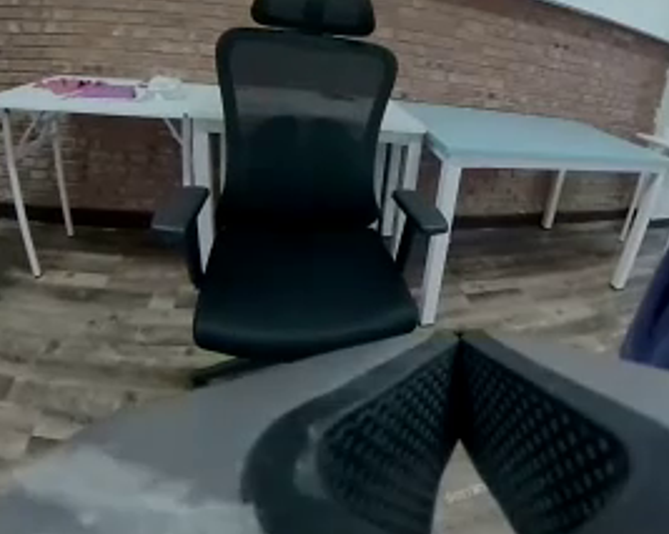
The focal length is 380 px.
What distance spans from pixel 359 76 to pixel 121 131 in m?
1.286

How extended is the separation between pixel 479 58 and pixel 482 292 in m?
1.184

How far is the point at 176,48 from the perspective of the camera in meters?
1.500

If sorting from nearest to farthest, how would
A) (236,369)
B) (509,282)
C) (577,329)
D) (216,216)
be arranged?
(216,216) → (236,369) → (577,329) → (509,282)

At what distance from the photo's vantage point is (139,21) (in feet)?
4.659

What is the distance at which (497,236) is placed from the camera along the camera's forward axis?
83.45 inches

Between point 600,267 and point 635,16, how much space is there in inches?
60.30

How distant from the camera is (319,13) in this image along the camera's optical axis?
35.71 inches

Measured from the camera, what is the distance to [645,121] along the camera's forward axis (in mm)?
1899

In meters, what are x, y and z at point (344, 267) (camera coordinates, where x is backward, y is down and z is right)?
(-1.014, 0.001, 0.025)

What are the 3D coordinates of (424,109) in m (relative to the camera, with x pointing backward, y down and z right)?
(-1.564, -0.702, 0.388)

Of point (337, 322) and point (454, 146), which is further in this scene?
point (454, 146)

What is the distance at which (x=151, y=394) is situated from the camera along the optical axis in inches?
47.10

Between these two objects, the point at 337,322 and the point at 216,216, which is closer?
the point at 337,322

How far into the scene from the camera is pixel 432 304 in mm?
1444

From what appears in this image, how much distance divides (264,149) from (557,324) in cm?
134.5

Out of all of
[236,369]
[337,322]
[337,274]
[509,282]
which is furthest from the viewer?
[509,282]

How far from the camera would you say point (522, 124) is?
1.518 metres

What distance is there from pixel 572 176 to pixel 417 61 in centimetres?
131.5

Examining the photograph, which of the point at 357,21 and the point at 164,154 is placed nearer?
the point at 357,21

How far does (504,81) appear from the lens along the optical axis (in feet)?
5.531

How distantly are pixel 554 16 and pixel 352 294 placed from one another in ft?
6.100

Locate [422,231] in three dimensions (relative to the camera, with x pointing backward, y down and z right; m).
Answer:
(-0.834, -0.074, 0.192)
